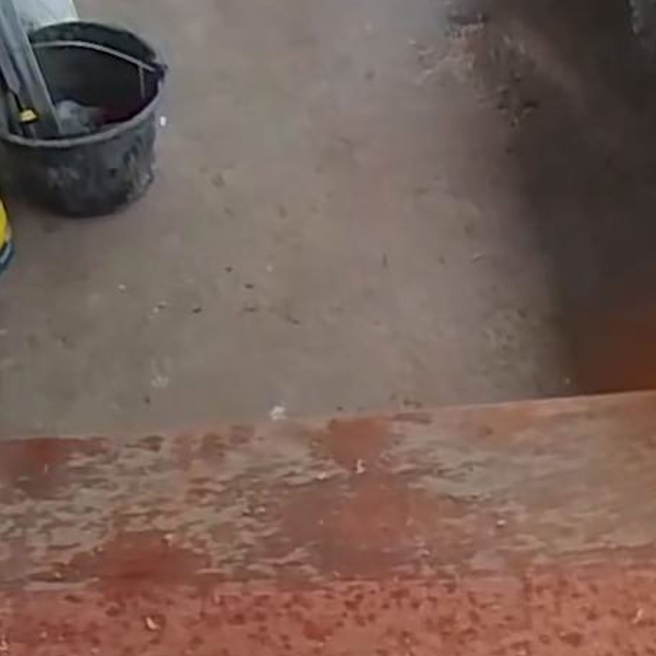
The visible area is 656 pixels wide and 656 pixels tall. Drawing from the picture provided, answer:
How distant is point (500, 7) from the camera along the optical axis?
1665 mm

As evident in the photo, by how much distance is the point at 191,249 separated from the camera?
1.283 meters

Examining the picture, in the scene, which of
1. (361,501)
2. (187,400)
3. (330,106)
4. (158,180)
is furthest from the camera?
(330,106)

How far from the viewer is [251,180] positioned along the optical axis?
4.505 ft

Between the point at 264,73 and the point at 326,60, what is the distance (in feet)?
0.414

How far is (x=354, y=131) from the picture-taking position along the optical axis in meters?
1.472

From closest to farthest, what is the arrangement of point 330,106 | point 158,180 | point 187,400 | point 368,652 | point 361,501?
point 368,652 < point 361,501 < point 187,400 < point 158,180 < point 330,106

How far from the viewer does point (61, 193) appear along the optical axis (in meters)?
1.225

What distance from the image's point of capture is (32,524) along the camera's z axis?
0.495m

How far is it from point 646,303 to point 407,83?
565 millimetres

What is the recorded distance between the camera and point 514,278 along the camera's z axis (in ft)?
4.323

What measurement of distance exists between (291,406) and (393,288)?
23.7cm

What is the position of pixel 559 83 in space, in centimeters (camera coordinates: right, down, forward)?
(40.7, -43.1, 159.6)

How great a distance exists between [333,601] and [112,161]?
868 mm

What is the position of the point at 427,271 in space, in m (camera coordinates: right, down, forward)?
(0.146, -0.082, 1.302)

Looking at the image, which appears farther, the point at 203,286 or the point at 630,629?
the point at 203,286

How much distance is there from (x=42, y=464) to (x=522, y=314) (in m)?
0.892

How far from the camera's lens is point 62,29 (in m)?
1.242

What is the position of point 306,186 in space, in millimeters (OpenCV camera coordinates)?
(-36, -224, 1387)

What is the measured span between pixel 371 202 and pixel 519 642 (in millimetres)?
984

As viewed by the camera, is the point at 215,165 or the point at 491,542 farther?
the point at 215,165

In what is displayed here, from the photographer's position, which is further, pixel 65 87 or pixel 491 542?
pixel 65 87

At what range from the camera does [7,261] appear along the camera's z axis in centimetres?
122.1
